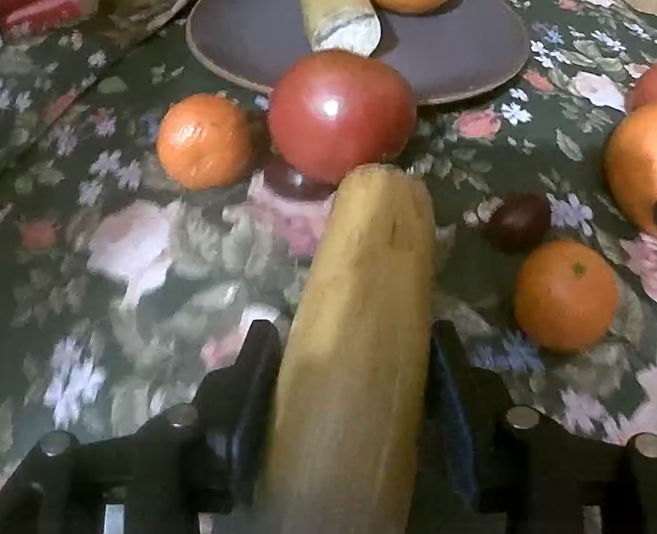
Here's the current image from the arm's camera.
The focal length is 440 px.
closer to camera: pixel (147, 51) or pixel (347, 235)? pixel (347, 235)
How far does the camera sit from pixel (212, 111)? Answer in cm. 15.0
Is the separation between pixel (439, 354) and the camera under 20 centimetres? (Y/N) Y.
